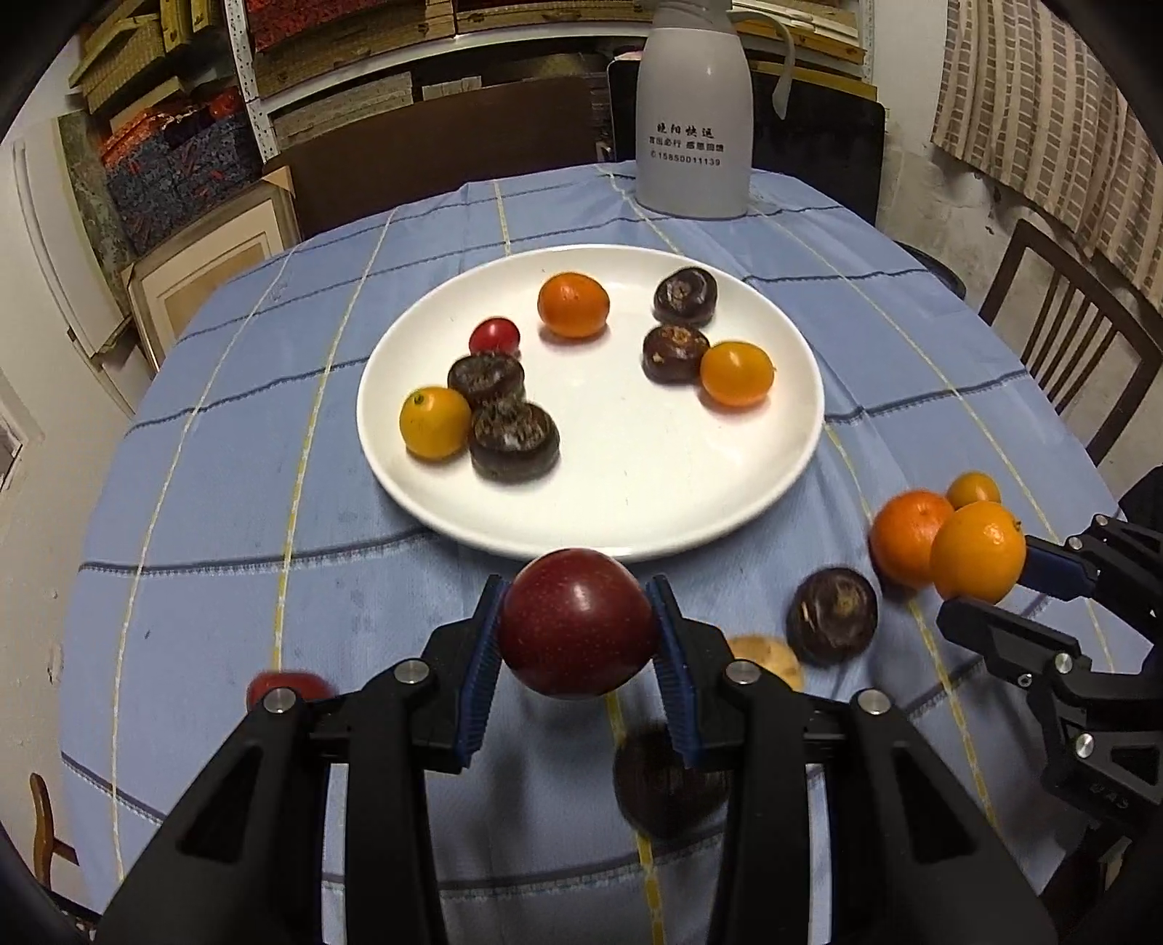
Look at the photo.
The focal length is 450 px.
(1) Before I do anything, I need to know how wide the dark red fruit is.
Options: 1.4 inches | 2.7 inches
Solution: 1.4 inches
